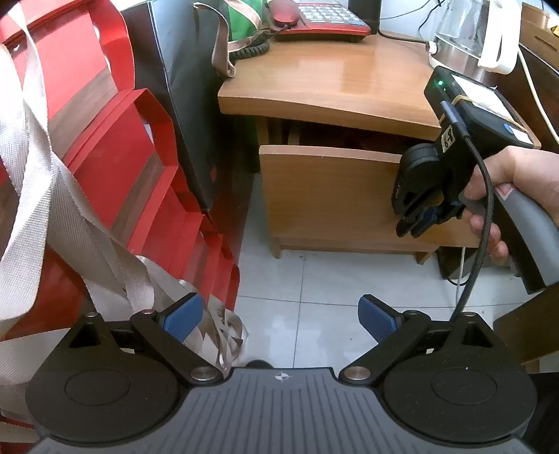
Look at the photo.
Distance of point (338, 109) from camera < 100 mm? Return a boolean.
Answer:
False
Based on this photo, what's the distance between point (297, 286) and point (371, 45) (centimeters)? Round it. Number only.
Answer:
60
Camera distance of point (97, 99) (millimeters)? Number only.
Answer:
185
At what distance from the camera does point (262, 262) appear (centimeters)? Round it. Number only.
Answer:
70
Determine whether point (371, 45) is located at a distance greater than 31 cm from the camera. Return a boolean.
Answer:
True
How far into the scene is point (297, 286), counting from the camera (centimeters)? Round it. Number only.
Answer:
66
